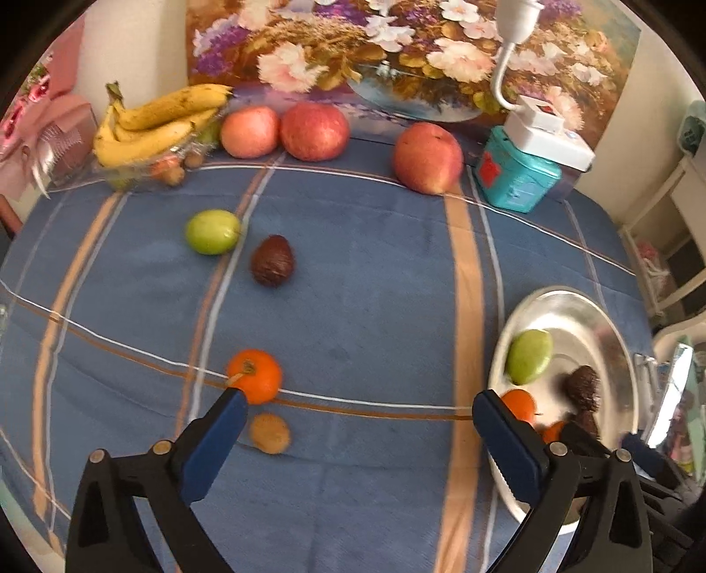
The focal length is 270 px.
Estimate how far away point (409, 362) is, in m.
0.190
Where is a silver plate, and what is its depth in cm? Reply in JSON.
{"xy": [584, 335], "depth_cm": 21.4}
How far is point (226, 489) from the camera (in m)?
0.139
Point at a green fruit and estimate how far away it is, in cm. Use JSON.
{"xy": [212, 231], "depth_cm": 18.6}
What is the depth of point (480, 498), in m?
0.153
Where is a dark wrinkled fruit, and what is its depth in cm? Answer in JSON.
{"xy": [273, 259], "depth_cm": 18.4}
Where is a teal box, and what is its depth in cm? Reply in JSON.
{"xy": [513, 180], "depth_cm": 23.3}
